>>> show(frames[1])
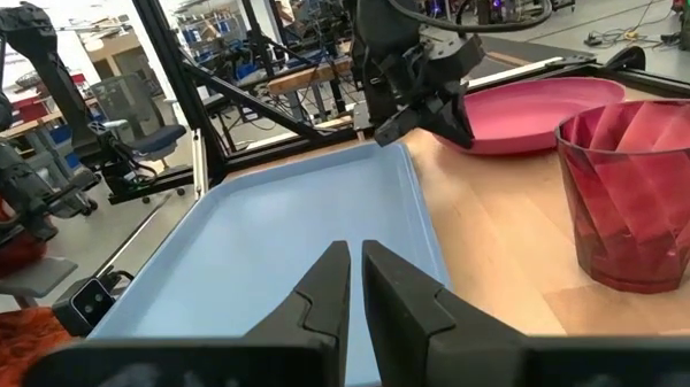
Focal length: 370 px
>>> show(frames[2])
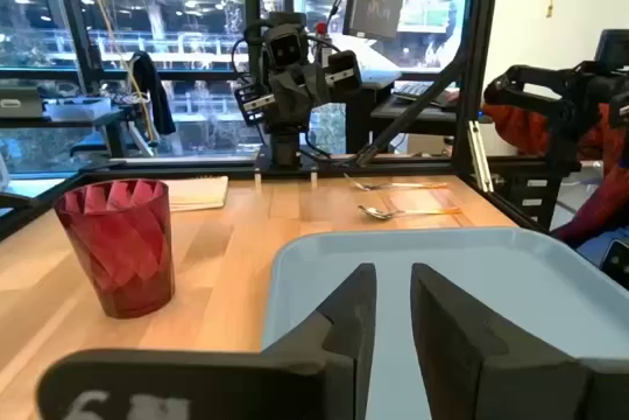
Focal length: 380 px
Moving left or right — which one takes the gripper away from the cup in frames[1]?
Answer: left
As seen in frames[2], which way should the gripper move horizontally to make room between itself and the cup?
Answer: right
